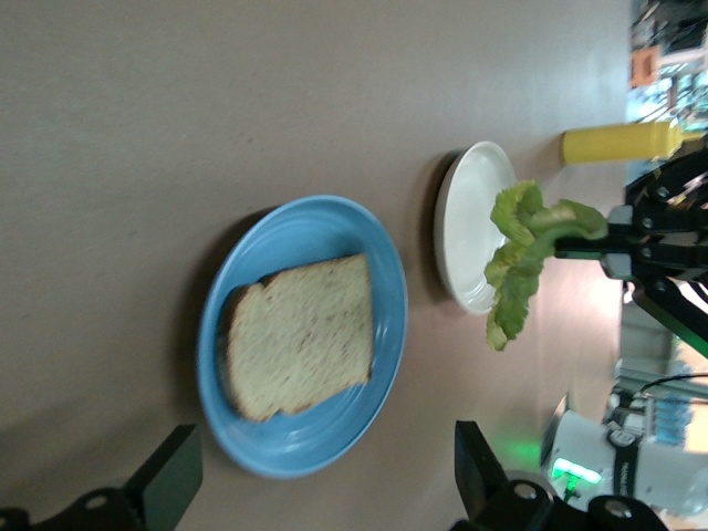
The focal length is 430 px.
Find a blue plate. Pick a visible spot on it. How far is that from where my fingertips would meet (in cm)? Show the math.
Where the fingertips would meet: at (330, 432), depth: about 16.4 cm
Blue plate: at (318, 227), depth: about 32.8 cm
Ahead = object depth - fingertip depth = 32.8 - 16.4 = 16.4 cm
Right of the fingertips: about -2.0 cm
Down from the fingertips: about -9.5 cm
Straight-line distance = sqrt(ahead^2 + right^2 + down^2) = sqrt(16.4^2 + (-2.0)^2 + (-9.5)^2) = 19.1 cm
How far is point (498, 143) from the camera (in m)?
0.583
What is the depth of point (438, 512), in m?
0.528
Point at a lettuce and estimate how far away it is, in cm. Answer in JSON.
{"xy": [532, 226], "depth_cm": 37.3}
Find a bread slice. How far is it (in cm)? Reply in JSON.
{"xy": [295, 329], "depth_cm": 30.3}
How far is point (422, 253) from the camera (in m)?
0.457
